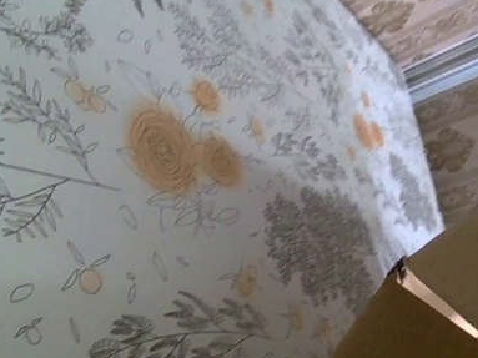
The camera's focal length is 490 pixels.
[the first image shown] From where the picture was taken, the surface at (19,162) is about 0.17 m away.
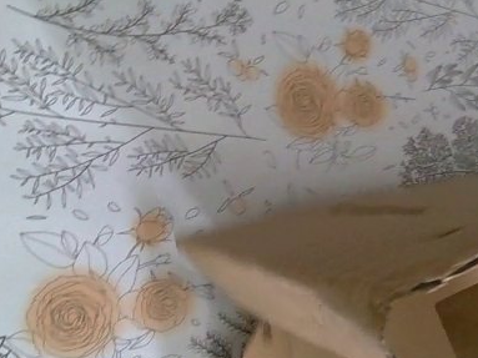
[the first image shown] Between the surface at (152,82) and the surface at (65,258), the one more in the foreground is the surface at (65,258).
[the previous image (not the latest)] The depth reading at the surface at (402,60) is 0.70 m.
